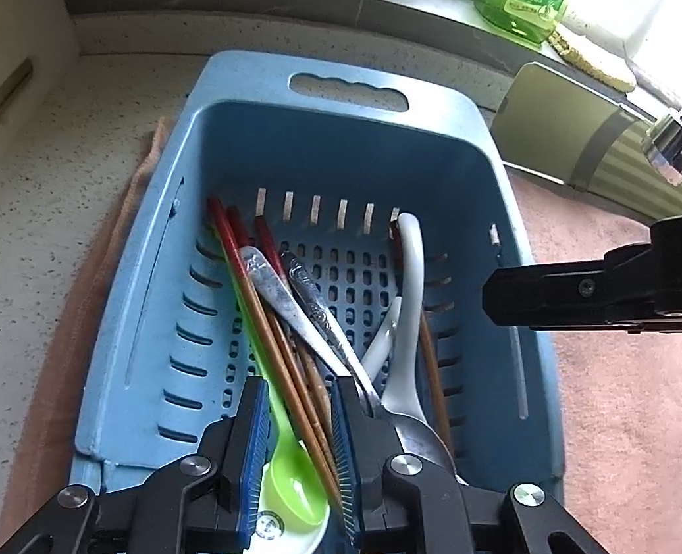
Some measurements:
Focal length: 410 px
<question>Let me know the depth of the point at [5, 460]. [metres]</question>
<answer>~0.145 metres.</answer>
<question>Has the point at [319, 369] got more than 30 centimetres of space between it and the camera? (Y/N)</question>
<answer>N.</answer>
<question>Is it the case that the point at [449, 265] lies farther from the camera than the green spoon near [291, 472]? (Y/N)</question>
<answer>Y.</answer>
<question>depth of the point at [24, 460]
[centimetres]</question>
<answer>~14.9 centimetres.</answer>
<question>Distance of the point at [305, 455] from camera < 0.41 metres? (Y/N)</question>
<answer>Y.</answer>
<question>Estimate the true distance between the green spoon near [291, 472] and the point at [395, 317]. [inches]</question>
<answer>~3.7 inches.</answer>
